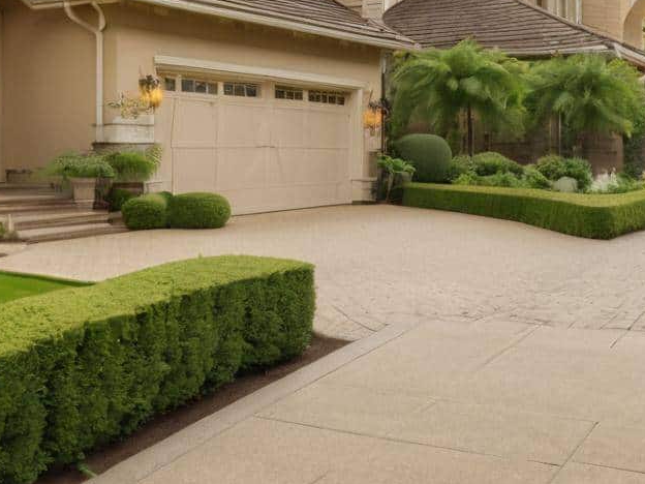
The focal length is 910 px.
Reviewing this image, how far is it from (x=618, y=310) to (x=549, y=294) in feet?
3.38

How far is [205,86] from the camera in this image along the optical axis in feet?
51.2

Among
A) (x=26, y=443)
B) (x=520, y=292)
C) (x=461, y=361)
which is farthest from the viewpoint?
(x=520, y=292)

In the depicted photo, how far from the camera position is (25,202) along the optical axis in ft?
44.7

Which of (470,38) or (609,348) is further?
(470,38)

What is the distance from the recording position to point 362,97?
743 inches

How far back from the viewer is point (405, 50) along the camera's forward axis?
1909cm

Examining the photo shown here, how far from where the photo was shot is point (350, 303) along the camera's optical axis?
8.41m

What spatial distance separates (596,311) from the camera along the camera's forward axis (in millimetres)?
7944

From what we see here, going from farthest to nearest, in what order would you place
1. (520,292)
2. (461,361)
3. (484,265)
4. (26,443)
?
(484,265)
(520,292)
(461,361)
(26,443)

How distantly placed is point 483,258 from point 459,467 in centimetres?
747

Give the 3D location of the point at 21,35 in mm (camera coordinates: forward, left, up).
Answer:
(15013, 4635, 3199)

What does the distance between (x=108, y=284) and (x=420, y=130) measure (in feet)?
55.6

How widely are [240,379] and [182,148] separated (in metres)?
9.57

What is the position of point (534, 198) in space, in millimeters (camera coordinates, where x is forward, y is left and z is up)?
(15365, -3641, 759)

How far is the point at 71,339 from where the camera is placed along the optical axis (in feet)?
14.4

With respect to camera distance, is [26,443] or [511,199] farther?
[511,199]

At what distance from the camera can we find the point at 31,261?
35.4ft

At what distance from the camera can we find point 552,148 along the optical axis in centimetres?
2128

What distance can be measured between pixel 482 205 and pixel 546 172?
2807 mm

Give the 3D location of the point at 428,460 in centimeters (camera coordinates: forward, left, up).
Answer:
(434, -51, -105)

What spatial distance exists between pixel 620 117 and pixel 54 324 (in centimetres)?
1623

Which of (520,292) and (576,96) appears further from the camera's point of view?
(576,96)
